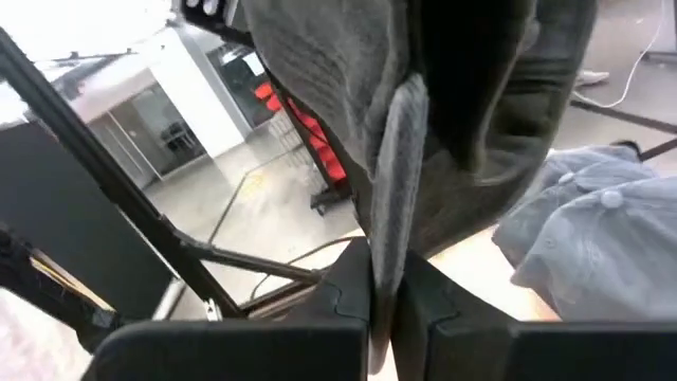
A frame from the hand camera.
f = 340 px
### Is the point at 13,306 nearer the camera than the point at 389,290, or is it the reverse?
the point at 389,290

### For the point at 646,303 and the point at 482,348, whose distance to the camera is larger?
the point at 646,303

### Report the depth value at the point at 201,78. (Unit: cm)
around 511 cm

### Find the real distance, not the image one, between the point at 70,240 and the point at 92,243. (Unit: cm)
around 17 cm

### What's the distance from my viewpoint to the point at 92,243? (Unit: cm)
around 242 cm

### For this image, determine the depth of the point at 70,240. (Unit: cm)
around 226 cm

